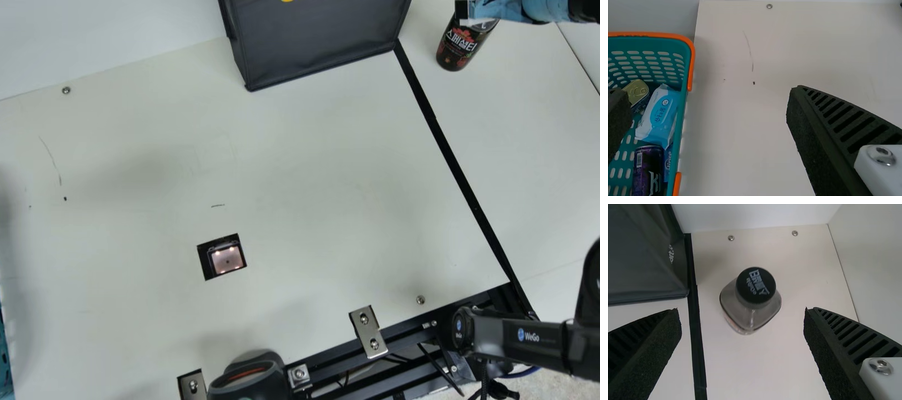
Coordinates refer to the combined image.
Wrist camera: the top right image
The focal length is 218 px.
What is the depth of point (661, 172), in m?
0.450
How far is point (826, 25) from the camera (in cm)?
49.1
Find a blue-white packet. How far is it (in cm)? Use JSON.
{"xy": [660, 116], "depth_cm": 49.0}
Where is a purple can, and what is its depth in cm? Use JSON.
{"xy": [648, 177], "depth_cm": 42.4}
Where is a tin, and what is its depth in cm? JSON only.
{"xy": [637, 90], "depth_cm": 52.4}
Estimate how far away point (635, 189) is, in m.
0.417
